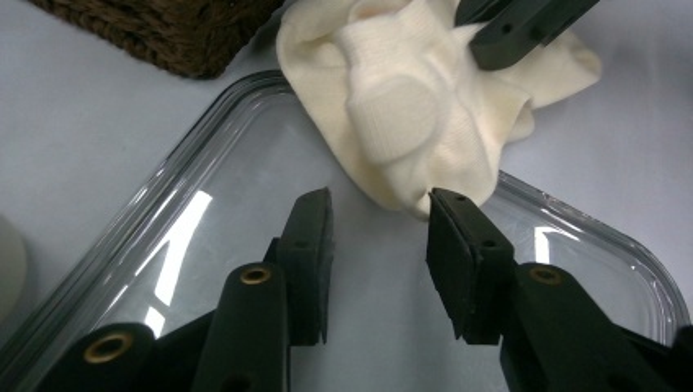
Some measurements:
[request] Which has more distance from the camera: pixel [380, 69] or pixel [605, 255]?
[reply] pixel [605, 255]
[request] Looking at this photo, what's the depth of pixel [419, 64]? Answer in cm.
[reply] 9.6 cm
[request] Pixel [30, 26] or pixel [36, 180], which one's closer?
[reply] pixel [36, 180]
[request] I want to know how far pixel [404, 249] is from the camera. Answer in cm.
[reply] 13.0 cm
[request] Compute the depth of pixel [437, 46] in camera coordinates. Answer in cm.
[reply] 9.9 cm
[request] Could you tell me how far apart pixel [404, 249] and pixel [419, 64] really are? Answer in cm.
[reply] 6.5 cm
